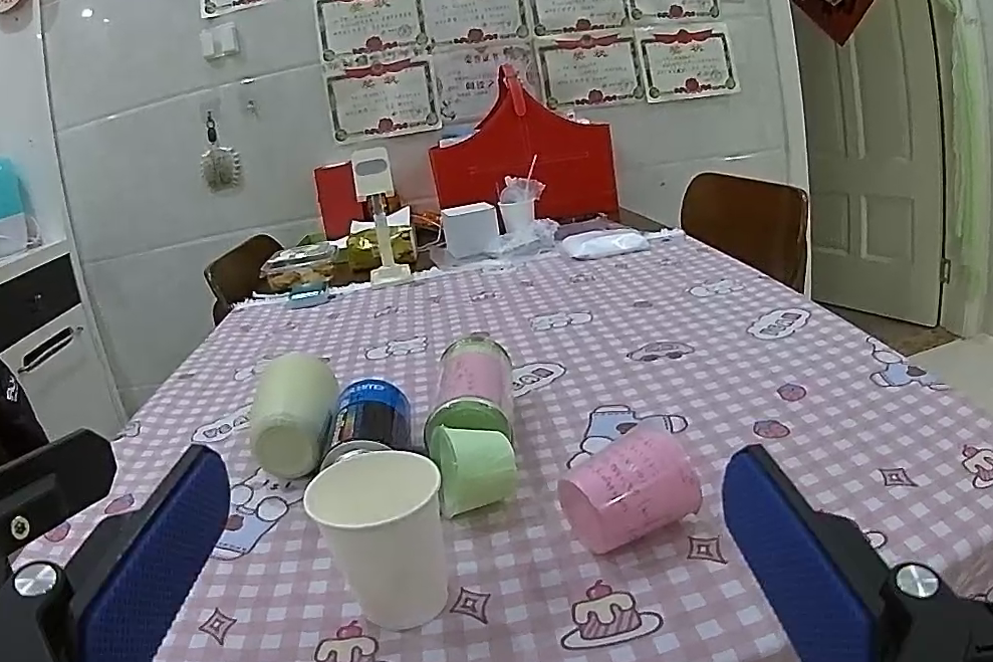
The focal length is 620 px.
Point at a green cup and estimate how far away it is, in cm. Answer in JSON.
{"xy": [474, 458], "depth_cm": 39.7}
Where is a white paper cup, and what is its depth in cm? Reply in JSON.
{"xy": [374, 503], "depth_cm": 32.5}
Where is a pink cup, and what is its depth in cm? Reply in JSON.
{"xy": [636, 485], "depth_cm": 33.4}
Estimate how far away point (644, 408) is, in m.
0.519
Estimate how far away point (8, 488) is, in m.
0.102
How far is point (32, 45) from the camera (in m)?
1.352
